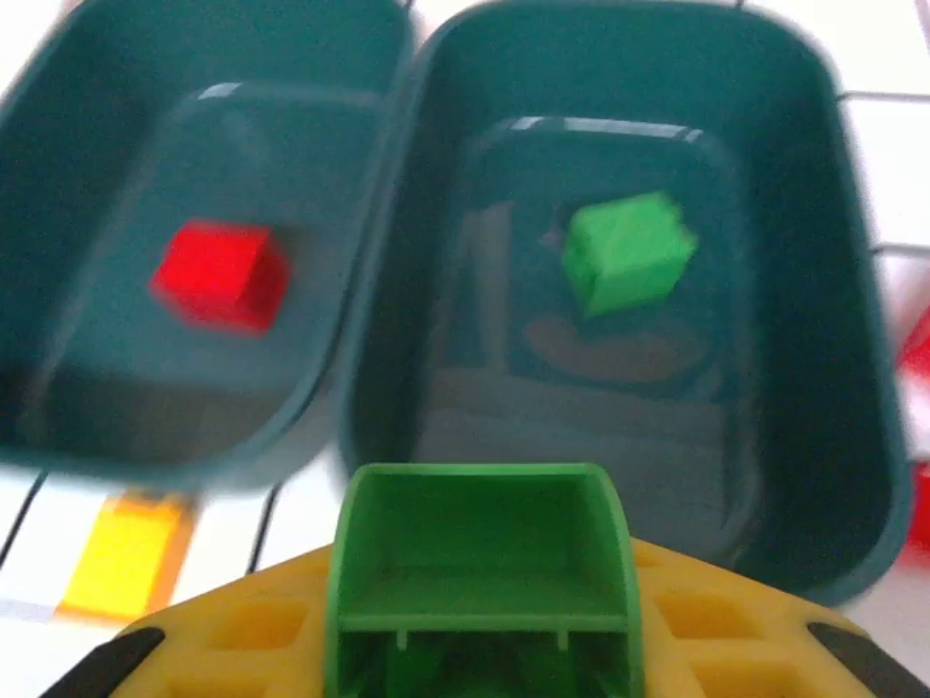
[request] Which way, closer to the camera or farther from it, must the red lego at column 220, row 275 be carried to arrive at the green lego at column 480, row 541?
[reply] closer
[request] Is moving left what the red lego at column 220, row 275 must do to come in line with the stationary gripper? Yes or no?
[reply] no
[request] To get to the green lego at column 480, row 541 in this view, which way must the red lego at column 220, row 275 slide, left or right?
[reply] right
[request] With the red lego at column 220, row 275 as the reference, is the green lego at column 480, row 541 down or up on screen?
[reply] down
